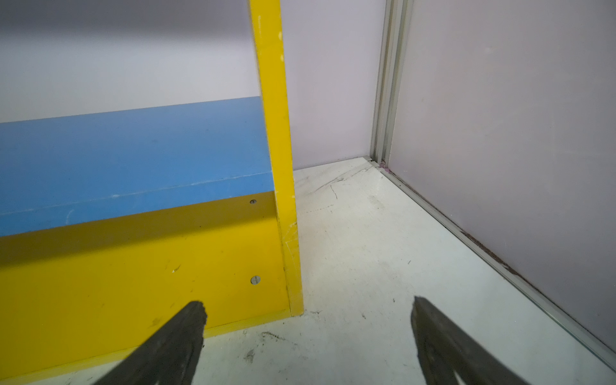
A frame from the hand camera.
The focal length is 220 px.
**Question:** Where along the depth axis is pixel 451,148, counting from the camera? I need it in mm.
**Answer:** 327 mm.

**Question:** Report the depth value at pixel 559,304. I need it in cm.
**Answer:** 21.3 cm.

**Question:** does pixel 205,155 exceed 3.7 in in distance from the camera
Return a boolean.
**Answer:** True

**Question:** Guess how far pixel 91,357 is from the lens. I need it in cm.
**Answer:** 17.2 cm.

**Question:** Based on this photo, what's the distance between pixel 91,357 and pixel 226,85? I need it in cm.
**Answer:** 33.8 cm.

